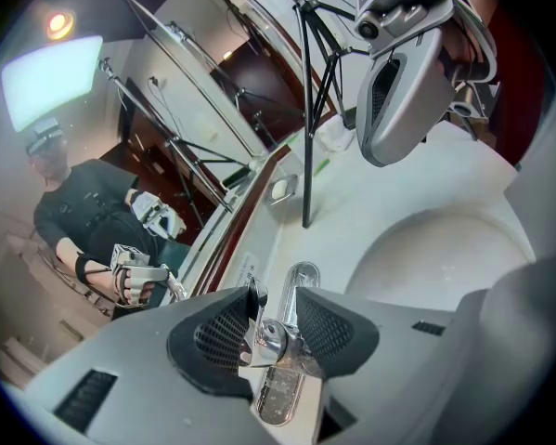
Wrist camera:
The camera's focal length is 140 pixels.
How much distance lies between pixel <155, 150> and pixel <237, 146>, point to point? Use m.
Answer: About 1.230 m
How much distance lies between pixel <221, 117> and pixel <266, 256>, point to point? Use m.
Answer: About 0.751 m
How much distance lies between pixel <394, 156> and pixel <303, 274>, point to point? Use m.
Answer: About 0.226 m
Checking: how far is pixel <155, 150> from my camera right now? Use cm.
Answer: About 111.3 cm
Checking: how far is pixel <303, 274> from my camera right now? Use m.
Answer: About 0.247 m
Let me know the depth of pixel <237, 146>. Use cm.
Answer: About 70.4 cm
